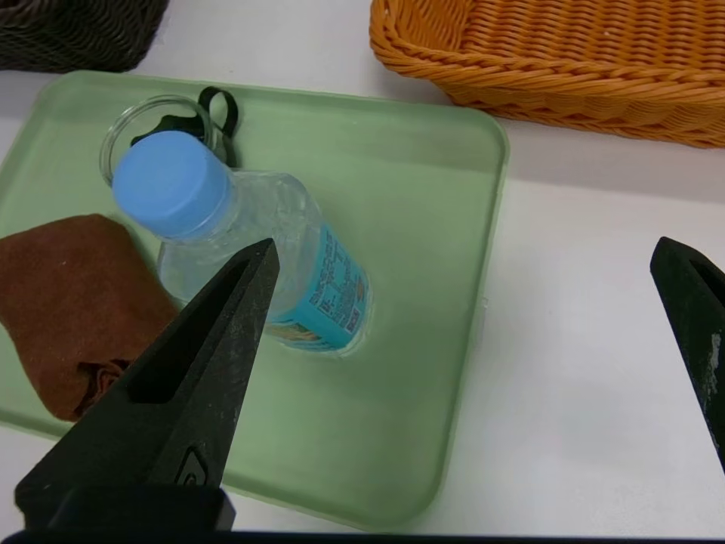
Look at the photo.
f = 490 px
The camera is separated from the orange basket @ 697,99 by 0.232 m.
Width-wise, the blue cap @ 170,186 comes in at 0.035 m.
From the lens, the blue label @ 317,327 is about 0.234 m away.
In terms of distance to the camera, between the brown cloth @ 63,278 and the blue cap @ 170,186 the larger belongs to the brown cloth.
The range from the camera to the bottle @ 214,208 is 0.156 m.
